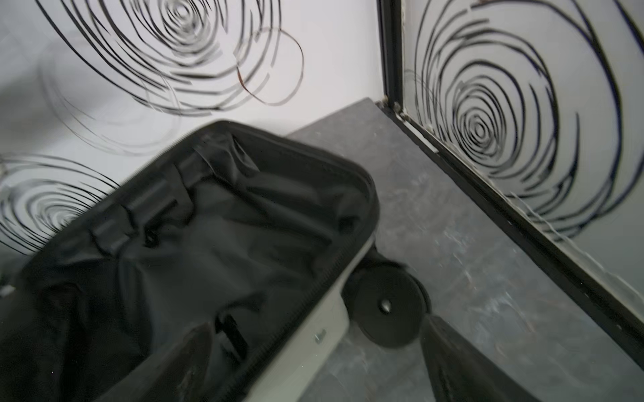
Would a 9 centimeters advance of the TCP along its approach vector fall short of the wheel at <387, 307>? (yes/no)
No

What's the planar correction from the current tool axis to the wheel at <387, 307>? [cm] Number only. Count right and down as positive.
5.5, 6.2

